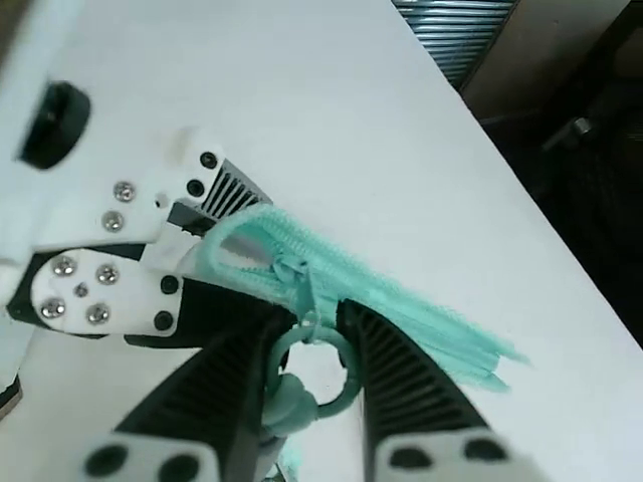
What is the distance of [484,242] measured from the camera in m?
0.46

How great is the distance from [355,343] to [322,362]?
0.756 feet

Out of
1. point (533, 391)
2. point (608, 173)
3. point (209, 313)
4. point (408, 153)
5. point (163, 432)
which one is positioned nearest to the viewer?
point (163, 432)

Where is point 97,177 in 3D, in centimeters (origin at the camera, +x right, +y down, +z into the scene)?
(-6.9, -1.9, 13.3)

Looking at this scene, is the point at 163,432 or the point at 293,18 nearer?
the point at 163,432

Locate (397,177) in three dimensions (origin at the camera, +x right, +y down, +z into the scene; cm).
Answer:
(6.6, -6.5, 46.0)

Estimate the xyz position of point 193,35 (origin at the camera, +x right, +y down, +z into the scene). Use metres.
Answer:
(-0.136, -0.201, 0.444)

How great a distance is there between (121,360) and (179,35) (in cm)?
31.2

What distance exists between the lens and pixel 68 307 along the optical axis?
0.430 feet

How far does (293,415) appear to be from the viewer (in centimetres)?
11.3

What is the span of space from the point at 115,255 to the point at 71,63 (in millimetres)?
320

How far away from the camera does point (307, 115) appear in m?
0.45

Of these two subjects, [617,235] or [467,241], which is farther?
[617,235]

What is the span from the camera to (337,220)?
15.92 inches

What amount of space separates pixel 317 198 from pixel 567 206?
20.20 inches

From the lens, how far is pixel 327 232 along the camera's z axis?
394 millimetres

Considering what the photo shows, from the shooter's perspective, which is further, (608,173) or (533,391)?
(608,173)

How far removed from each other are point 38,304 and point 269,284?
65 mm

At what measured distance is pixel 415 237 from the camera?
16.95 inches

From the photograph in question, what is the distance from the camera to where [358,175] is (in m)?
0.44

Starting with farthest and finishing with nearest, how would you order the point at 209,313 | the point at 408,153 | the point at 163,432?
the point at 408,153, the point at 209,313, the point at 163,432

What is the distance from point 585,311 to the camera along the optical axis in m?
0.46

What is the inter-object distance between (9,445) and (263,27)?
1.416 ft
